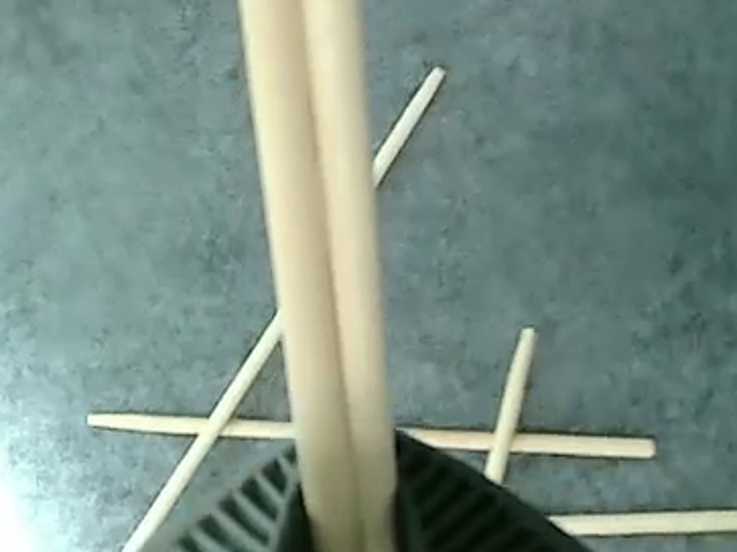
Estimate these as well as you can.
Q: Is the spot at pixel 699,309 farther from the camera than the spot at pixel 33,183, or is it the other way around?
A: the spot at pixel 33,183
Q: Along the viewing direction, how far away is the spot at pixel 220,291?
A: approx. 32.6 centimeters
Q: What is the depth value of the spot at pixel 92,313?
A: approx. 33.7 centimeters
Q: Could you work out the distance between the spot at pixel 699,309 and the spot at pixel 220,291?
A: approx. 16.2 centimeters
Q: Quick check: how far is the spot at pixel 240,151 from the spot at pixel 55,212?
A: approx. 7.4 centimeters
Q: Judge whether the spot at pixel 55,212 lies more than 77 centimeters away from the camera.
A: nope
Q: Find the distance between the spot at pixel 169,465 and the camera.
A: approx. 31.9 centimeters
